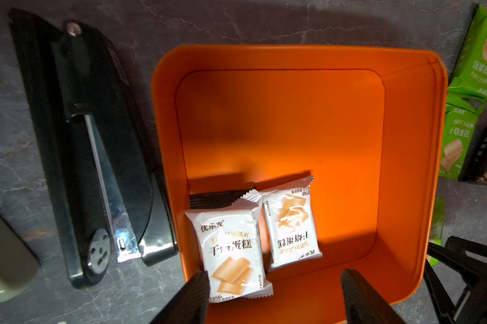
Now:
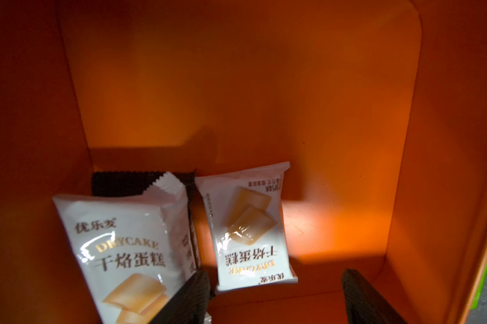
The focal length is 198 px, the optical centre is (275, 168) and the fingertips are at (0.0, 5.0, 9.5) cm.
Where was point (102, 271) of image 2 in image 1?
[212, 256]
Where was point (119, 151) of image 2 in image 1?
[206, 179]
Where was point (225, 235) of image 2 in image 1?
[277, 227]
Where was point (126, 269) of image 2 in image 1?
[226, 252]
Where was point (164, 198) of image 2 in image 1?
[251, 205]
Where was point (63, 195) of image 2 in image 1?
[188, 210]
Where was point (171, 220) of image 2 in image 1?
[256, 218]
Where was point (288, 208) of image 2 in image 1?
[314, 205]
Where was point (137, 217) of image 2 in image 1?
[236, 218]
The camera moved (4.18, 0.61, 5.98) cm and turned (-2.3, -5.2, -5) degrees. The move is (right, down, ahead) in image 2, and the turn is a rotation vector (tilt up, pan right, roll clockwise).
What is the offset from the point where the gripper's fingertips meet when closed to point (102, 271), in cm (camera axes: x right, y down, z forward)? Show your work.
Same point in image 1: (212, 256)
Lens distortion: small
With the camera's turn undone = (212, 256) rotated by (2.3, 5.2, 5) degrees = (225, 240)
Disparity in x = 225 - 102 = 123 px
Pixels from centre = 225 - 275 = -50 px
Depth = (focal length * move right - pixels from centre * move ahead) / disparity = (198 * 4.18 - (-50) * 5.98) / 123 = (827.64 - (-299)) / 123 = 1126.64 / 123 = 9.2 cm
Right of the camera: about -8.1 cm
Down from the camera: about 4.5 cm
Offset = (right, down, depth) - fingertips = (-8.1, 4.5, 9.2) - (0.0, 5.0, 9.5) = (-8.1, -0.5, -0.3) cm
If I closed now, would that point be between the fingertips? no
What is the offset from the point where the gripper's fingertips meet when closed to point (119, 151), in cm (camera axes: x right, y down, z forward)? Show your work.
Same point in image 1: (206, 179)
Lens distortion: small
With the camera's turn undone = (206, 179) rotated by (2.3, 5.2, 5) degrees = (225, 166)
Disparity in x = 225 - 119 = 106 px
Pixels from centre = 225 - 275 = -50 px
Depth = (focal length * move right - pixels from centre * move ahead) / disparity = (198 * 4.18 - (-50) * 5.98) / 106 = (827.64 - (-299)) / 106 = 1126.64 / 106 = 10.6 cm
Right of the camera = (x - centre x) * depth / focal length = (119 - 275) * 10.6 / 198 = -8.4 cm
Down from the camera = (y - centre y) * depth / focal length = (151 - 168) * 10.6 / 198 = -0.9 cm
Offset = (right, down, depth) - fingertips = (-8.4, -0.9, 10.6) - (0.0, 5.0, 9.5) = (-8.4, -5.9, 1.1) cm
If I closed now, would that point be between the fingertips? no
